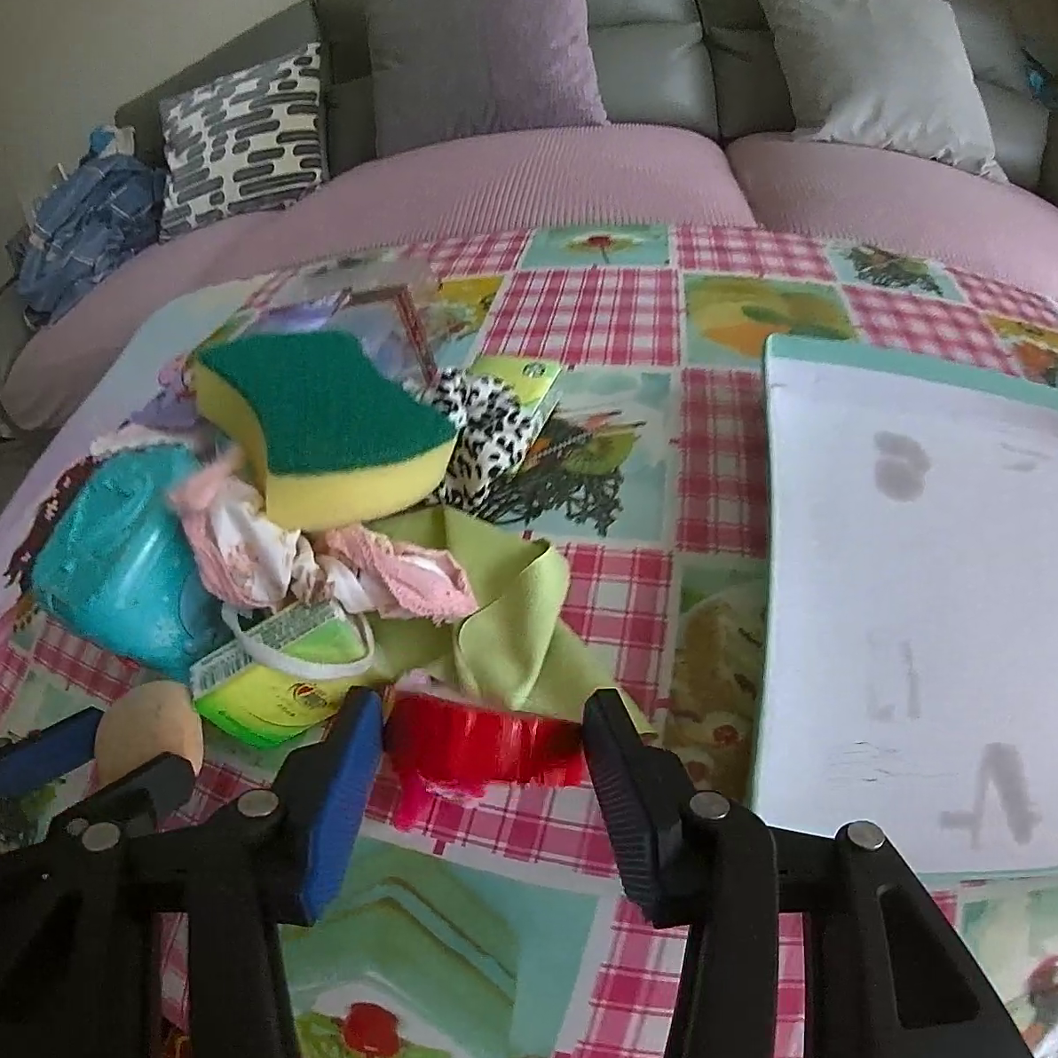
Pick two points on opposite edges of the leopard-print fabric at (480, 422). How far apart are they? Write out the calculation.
Real size: about 5.5 cm
Edge pixels: (479, 375), (482, 502)
Apparent size = sqrt((482 - 479)^2 + (502 - 375)^2) = 127 px
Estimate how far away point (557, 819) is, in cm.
16.2
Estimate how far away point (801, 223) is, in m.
0.40
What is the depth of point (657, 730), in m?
0.17
